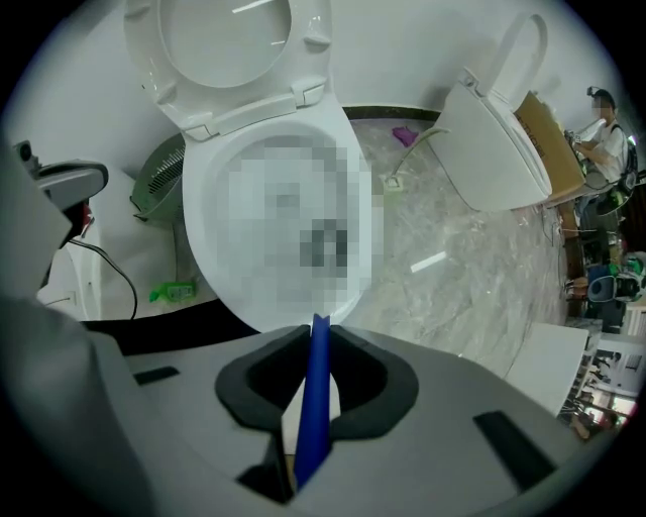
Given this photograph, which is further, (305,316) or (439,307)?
(439,307)

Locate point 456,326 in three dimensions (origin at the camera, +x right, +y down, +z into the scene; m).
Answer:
(0.698, 0.381, 0.601)

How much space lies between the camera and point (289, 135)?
0.30 metres

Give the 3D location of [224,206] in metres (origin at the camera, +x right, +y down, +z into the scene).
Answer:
(-0.233, -0.112, 0.315)

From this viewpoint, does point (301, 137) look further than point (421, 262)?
No

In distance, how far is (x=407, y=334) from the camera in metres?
0.59

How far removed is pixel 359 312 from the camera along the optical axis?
596mm

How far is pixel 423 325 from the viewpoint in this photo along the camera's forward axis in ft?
1.96

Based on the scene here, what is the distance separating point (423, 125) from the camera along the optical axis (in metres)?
0.75

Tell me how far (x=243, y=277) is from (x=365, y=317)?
0.52 metres

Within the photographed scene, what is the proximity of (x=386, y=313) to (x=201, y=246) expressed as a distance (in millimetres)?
665

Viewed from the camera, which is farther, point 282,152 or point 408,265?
point 408,265

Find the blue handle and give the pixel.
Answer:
(316, 395)

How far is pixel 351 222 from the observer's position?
0.24 metres

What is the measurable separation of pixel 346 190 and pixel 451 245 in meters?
0.74

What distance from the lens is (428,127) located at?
75.0 cm

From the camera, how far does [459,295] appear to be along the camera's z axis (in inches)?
24.44

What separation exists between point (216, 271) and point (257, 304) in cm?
8.8
